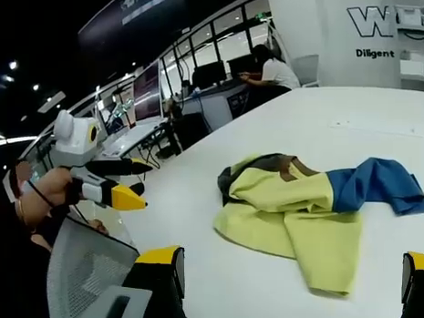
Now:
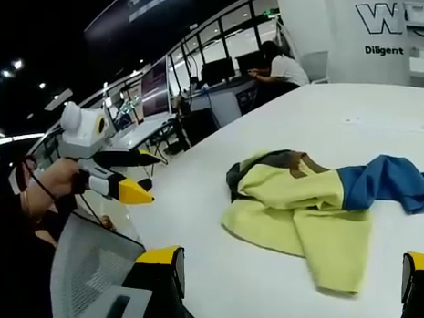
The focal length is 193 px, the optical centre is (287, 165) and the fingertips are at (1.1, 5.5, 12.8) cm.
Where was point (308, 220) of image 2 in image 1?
[299, 223]
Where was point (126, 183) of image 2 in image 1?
[118, 189]
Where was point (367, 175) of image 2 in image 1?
[357, 177]
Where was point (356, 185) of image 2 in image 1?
[346, 188]
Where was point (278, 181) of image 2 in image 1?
[269, 185]
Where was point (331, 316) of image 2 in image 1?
[324, 316]
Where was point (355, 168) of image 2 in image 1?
[344, 170]
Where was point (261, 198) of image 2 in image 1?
[252, 201]
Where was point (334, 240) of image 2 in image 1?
[324, 242]
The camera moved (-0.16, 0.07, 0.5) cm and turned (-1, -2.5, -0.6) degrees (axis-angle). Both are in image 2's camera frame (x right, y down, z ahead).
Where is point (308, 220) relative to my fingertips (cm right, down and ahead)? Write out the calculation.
Match in image 1: (299, 223)
Lens distortion: small
Corrected for the turn = (299, 223) rotated by (1, 2.5, 0.6) degrees = (307, 220)
Parallax in x = 307 - 308 = -1 px, too small to triangulate
Estimated depth ~ 27.0 cm
Right of the camera ~ 3.0 cm
Down from the camera ~ 8.1 cm
From the fingertips = (right, down, depth) - fingertips = (3.0, 8.1, 27.0) - (1.1, 5.5, 12.8) = (1.9, 2.6, 14.2) cm
Between the fingers? no
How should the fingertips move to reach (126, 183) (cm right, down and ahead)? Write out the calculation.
Match in image 1: (118, 189)
Lens distortion: too large to triangulate
Estimated depth ~ 15.2 cm
Right of the camera ~ -17.3 cm
Down from the camera ~ 2.0 cm
From the fingertips = (right, down, depth) - fingertips = (-17.3, 2.0, 15.2) - (1.1, 5.5, 12.8) = (-18.4, -3.5, 2.4) cm
Between the fingers? no
